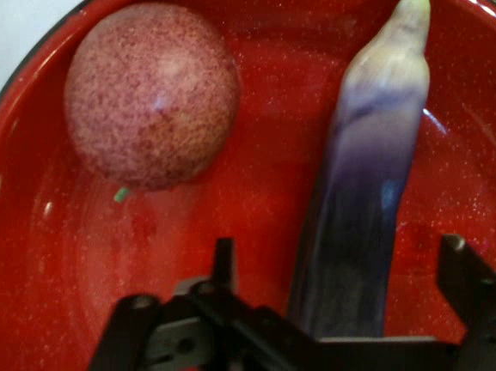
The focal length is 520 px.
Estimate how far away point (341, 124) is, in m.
0.182
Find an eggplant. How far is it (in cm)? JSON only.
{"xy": [360, 208], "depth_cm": 18.4}
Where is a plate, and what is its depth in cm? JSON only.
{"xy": [33, 285], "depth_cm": 22.0}
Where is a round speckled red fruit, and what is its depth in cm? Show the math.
Position in the image: (150, 96)
Opposite edges: (121, 184), (180, 6)
Size in pixels = sqrt((180 - 121)^2 + (184 - 6)^2) = 188 px
Physical size ≈ 6.5 cm
Distance = focal length * physical size / size in pixels = 520 * 6.5 / 188 = 18.0 cm
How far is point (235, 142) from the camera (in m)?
0.220
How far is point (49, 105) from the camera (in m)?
0.202
